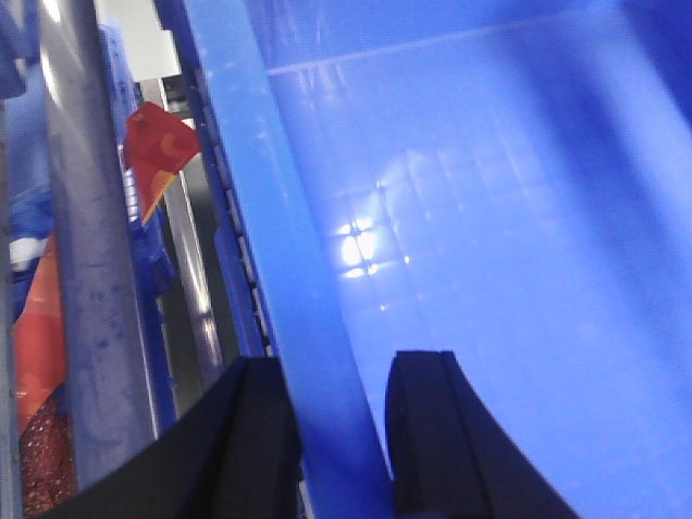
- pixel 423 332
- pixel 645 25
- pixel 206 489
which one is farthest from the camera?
pixel 645 25

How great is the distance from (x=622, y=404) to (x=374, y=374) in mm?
128

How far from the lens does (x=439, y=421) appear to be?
0.089 meters

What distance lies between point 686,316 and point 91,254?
0.333 m

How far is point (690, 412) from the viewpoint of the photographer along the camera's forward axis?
0.284 meters

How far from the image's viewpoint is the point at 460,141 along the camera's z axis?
0.308 metres

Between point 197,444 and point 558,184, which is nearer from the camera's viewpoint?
point 197,444

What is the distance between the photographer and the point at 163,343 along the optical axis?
30.3 centimetres

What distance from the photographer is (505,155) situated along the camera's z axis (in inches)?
12.29

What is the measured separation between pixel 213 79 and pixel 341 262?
156 mm

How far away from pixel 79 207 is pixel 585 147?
0.975 feet

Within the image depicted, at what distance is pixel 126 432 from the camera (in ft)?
0.845

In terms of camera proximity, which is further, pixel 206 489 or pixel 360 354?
pixel 360 354

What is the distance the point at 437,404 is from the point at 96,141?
30.0cm

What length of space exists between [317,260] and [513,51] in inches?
10.62

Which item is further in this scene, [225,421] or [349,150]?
[349,150]

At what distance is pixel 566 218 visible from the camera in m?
0.304

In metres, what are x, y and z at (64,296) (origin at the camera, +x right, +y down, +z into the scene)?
(-0.147, 0.019, 0.282)

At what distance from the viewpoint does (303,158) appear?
303 millimetres

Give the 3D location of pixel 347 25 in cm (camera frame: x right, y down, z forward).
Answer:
(0.1, -14.0, 31.8)

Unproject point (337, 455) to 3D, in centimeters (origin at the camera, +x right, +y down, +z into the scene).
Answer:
(-0.2, 3.9, 10.9)

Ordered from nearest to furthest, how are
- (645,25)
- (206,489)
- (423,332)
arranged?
(206,489)
(423,332)
(645,25)

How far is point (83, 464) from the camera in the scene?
0.820 feet
